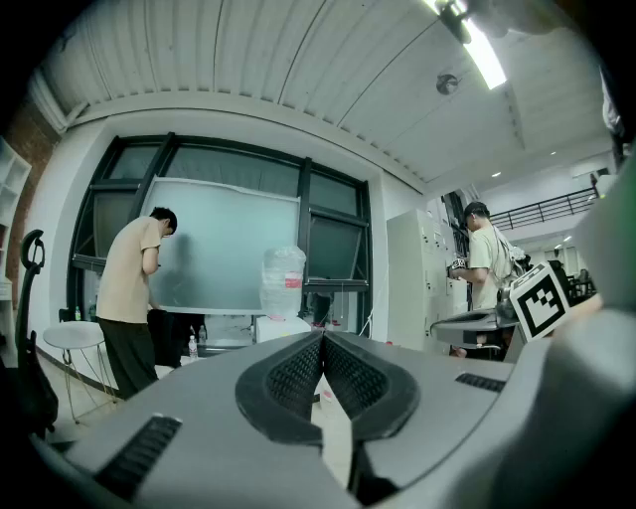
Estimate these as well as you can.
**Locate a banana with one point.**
No banana in view, so I can't say.

